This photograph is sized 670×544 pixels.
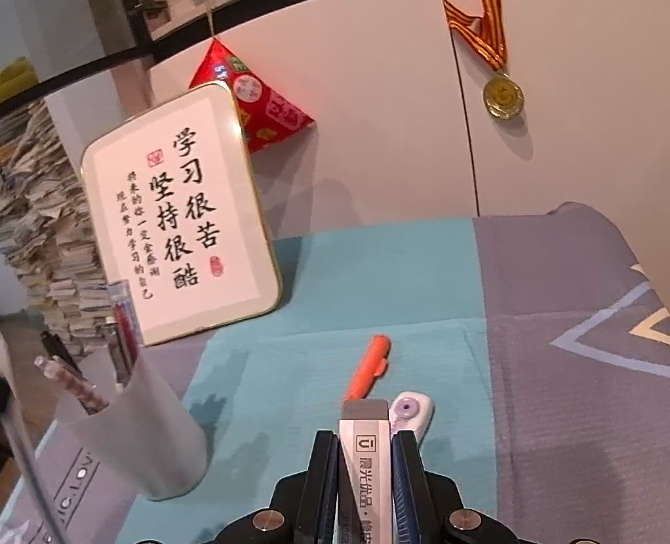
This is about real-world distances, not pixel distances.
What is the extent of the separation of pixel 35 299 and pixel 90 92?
115.5 centimetres

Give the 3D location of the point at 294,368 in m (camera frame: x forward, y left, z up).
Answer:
(0.314, 0.033, -0.076)

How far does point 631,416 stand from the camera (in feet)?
0.620

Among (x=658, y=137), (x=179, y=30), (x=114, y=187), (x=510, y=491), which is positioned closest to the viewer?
(x=510, y=491)

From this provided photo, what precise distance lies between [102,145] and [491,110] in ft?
1.623

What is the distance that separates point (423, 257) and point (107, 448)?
1.063ft

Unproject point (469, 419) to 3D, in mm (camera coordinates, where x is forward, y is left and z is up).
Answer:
(229, -83, -90)

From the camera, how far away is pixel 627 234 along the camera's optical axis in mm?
537

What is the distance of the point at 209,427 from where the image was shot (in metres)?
0.284

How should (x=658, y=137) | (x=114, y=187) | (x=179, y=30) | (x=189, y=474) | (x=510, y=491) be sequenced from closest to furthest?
1. (x=510, y=491)
2. (x=189, y=474)
3. (x=114, y=187)
4. (x=658, y=137)
5. (x=179, y=30)

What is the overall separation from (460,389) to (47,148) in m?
1.108

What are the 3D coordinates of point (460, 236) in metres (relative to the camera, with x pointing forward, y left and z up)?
(0.413, -0.131, 0.039)

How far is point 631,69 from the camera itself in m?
0.402

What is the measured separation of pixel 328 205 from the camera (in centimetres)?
69.6

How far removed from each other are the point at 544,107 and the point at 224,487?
59.0cm

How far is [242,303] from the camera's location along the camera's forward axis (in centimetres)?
38.5

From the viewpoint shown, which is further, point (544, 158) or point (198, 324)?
point (544, 158)

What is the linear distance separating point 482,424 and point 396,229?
27.7cm

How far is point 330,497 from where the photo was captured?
8.5 centimetres

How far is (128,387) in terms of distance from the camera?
0.662 feet

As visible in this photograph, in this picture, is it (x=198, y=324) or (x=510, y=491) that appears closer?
(x=510, y=491)

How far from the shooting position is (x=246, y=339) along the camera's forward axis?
1.192 ft

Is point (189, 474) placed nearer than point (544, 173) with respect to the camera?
Yes
